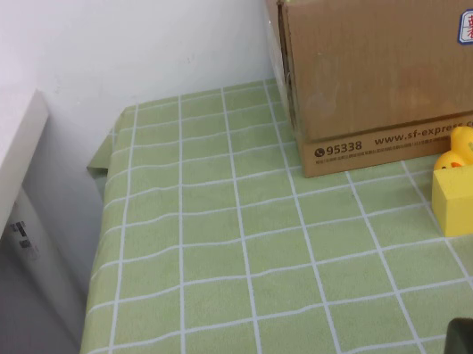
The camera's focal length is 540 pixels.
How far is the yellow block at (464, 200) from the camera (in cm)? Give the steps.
Physical span: about 5.0 cm
Edge pixels: (460, 168), (470, 233)
Apparent span = sqrt((470 - 460)^2 + (233 - 168)^2) = 66 px
Distance = focal length * physical span / apparent span = 540 * 5.0 / 66 = 40.9 cm
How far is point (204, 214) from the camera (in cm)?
48.0
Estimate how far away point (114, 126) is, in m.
0.70
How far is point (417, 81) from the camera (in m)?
0.43
